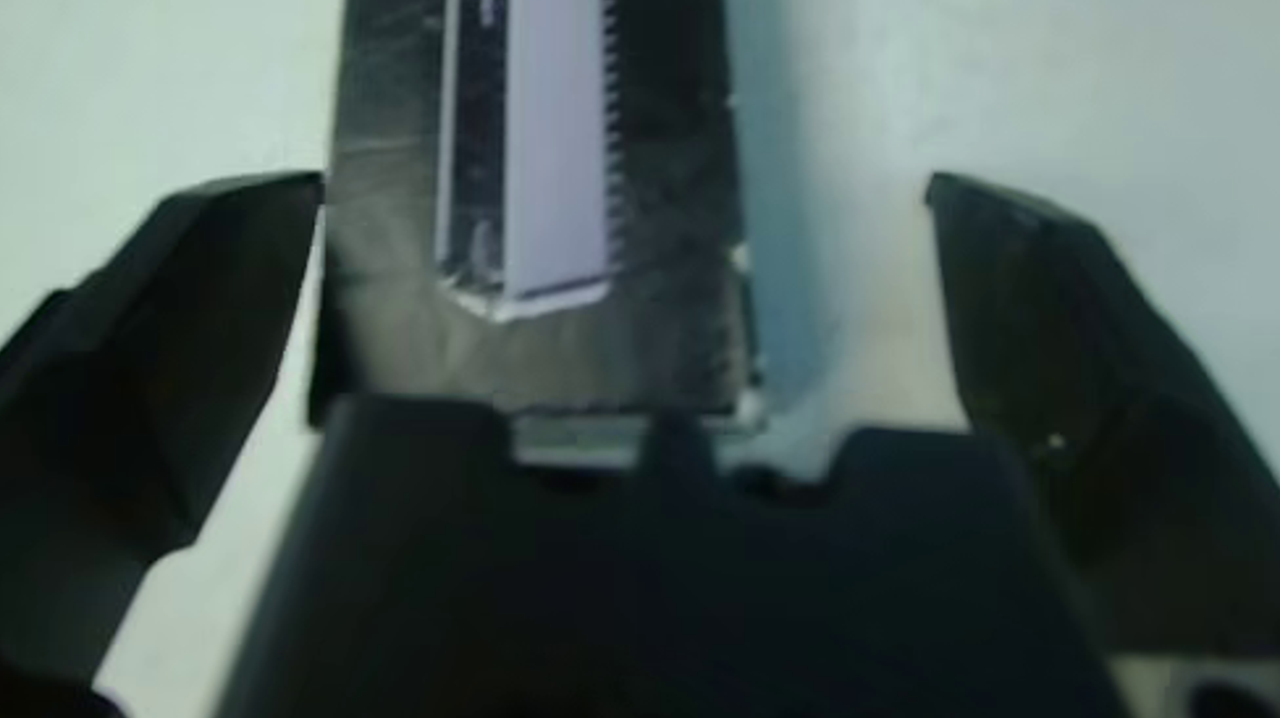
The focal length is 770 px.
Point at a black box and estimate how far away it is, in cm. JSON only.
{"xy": [536, 255], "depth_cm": 10.3}
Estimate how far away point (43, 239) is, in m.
0.160
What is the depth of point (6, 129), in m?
0.170
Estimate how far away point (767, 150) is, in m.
0.130
